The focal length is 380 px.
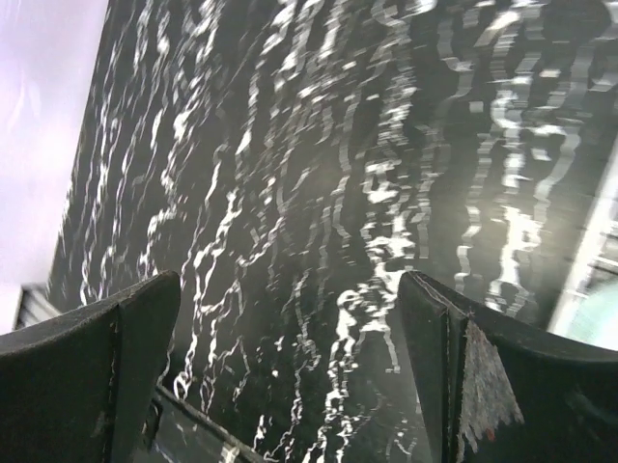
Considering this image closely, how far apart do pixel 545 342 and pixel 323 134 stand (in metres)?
0.364

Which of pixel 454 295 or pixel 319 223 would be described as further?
pixel 319 223

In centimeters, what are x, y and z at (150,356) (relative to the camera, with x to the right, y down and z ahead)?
(-5.0, 3.8, 11.9)

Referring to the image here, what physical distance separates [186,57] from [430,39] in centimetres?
34.4

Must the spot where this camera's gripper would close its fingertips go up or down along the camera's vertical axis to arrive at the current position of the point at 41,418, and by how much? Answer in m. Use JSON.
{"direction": "down", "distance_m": 0.017}

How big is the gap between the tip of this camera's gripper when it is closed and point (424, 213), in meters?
0.237

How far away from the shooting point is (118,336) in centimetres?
9.7

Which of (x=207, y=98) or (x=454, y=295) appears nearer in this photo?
(x=454, y=295)

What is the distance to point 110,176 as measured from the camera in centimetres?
60.7

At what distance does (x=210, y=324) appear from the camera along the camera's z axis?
18.75 inches

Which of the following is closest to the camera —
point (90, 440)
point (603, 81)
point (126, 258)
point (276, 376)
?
point (90, 440)

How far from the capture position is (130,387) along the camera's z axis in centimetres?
10.5

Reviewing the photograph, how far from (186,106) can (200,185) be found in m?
0.120

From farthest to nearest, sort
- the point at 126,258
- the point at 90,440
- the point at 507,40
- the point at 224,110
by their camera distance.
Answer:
1. the point at 126,258
2. the point at 224,110
3. the point at 507,40
4. the point at 90,440

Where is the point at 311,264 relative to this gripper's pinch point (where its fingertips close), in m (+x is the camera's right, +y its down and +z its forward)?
(0.010, 0.015, 0.260)

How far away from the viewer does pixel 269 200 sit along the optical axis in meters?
0.444

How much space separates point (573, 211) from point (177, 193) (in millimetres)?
454

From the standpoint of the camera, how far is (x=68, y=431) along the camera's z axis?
77 mm

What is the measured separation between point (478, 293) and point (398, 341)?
0.281ft

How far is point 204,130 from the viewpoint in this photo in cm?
50.7

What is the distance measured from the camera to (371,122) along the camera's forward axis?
15.21 inches

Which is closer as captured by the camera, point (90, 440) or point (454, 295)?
point (90, 440)

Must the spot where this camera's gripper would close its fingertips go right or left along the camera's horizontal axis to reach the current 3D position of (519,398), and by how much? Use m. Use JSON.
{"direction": "right", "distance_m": 0.047}

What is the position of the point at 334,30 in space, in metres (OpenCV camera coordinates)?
(0.027, -0.226, 0.416)

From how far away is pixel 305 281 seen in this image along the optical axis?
412 millimetres

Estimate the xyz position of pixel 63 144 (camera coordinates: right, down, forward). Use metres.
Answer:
(-0.444, -0.164, 0.676)

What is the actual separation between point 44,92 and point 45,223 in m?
0.233
